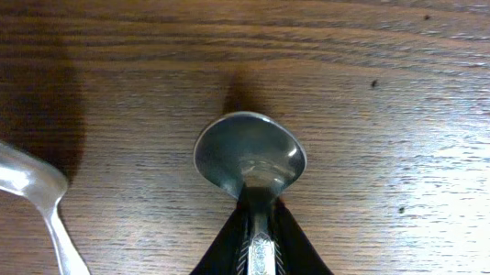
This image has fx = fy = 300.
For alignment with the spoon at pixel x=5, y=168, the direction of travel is left.
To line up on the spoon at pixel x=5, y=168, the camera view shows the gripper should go up.
